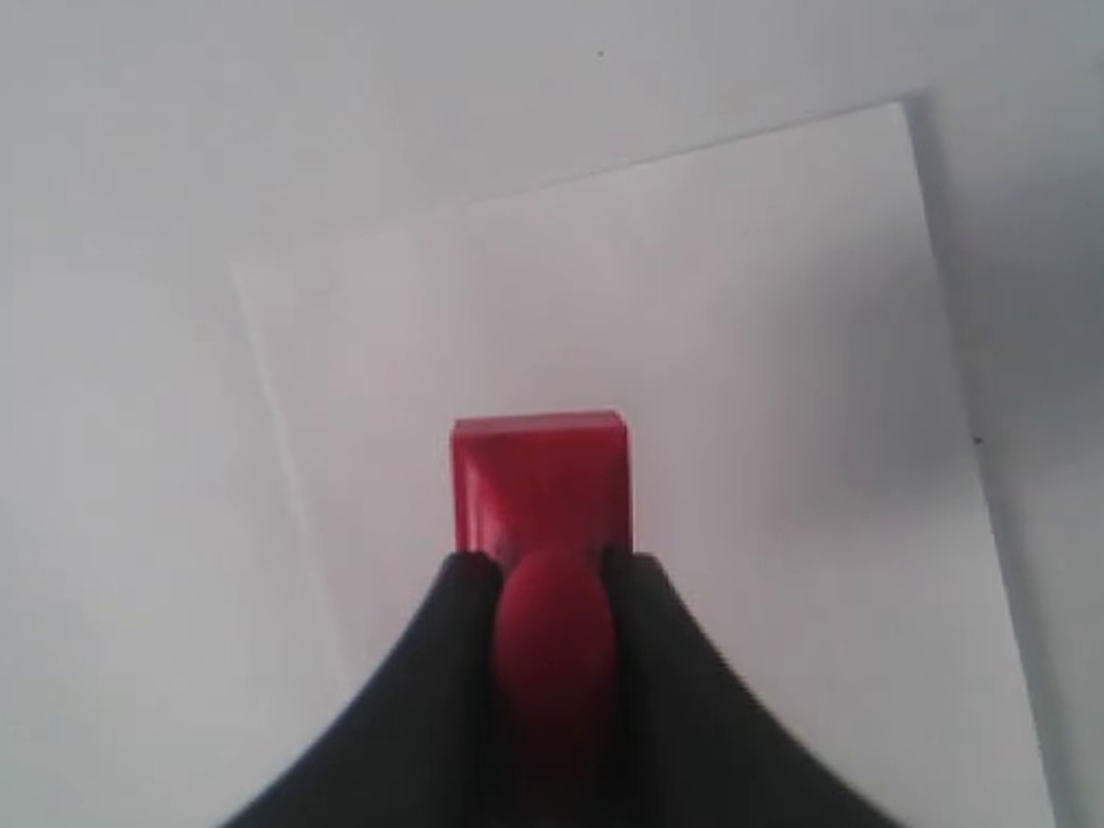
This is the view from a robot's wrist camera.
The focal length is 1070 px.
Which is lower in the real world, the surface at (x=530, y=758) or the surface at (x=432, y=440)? surface at (x=432, y=440)
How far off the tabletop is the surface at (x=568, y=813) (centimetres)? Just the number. 7.4
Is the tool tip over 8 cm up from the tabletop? no
